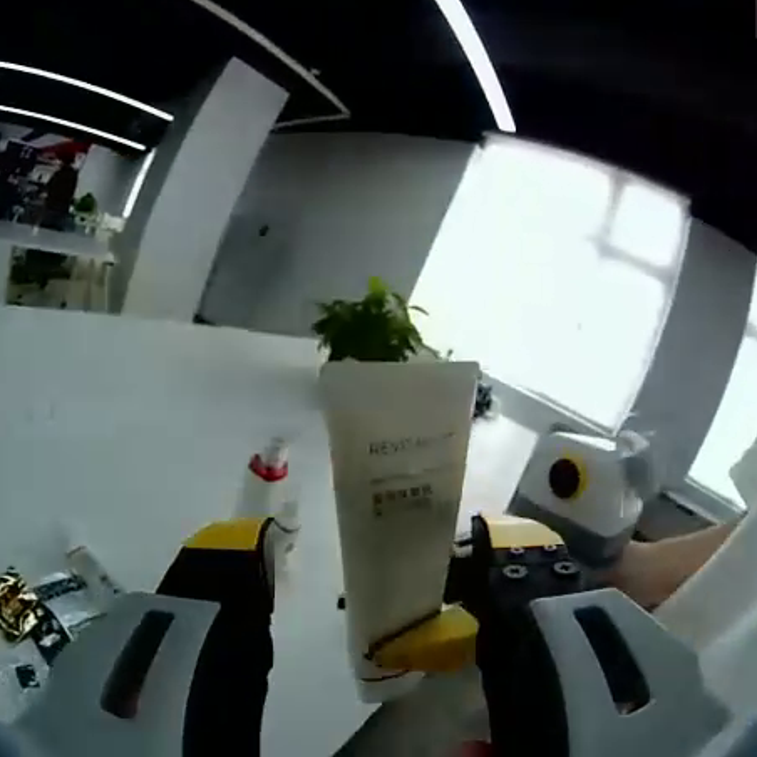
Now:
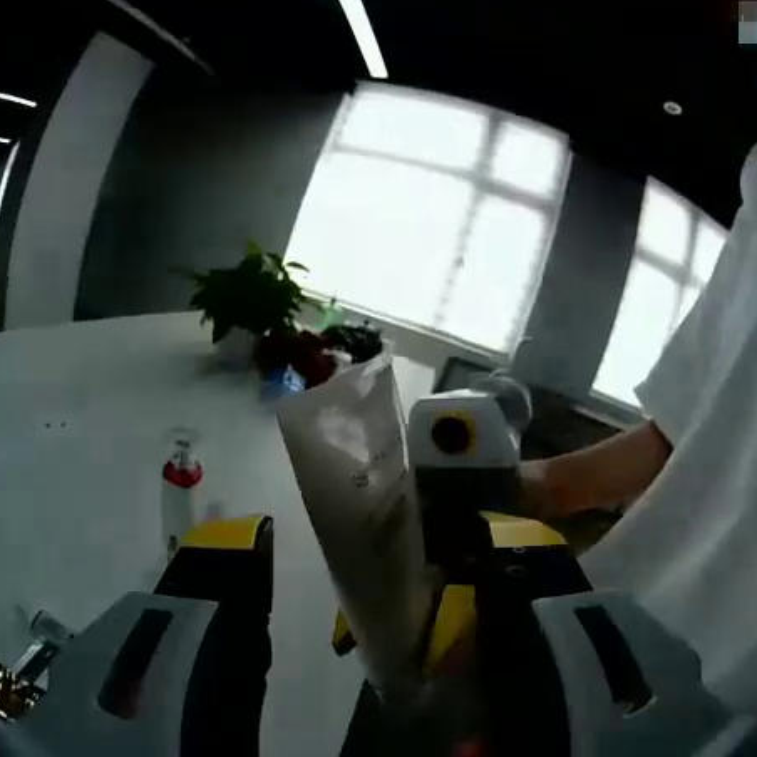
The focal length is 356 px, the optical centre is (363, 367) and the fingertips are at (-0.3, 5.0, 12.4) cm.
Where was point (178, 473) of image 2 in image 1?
[263, 466]
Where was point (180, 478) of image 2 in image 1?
[264, 471]
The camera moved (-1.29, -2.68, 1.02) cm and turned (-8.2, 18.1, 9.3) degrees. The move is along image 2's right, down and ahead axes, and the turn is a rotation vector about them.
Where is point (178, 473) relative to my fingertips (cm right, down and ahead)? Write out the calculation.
Same point in image 1: (263, 466)
Lens distortion: too large to triangulate
Depth ≈ 30.8 cm
Right of the camera ≈ -18.5 cm
Down from the camera ≈ 10.5 cm
Offset = (right, down, depth) - fingertips = (-18.5, 10.5, 30.8) - (-0.3, 5.0, 12.4) = (-18.2, 5.5, 18.4) cm
Is that point where the fingertips would close? no
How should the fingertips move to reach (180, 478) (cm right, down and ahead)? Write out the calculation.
Same point in image 1: (264, 471)
Lens distortion: too large to triangulate
Depth ≈ 30.7 cm
Right of the camera ≈ -18.3 cm
Down from the camera ≈ 11.0 cm
Offset = (right, down, depth) - fingertips = (-18.3, 11.0, 30.7) - (-0.3, 5.0, 12.4) = (-18.0, 6.0, 18.3) cm
Is that point where the fingertips would close? no
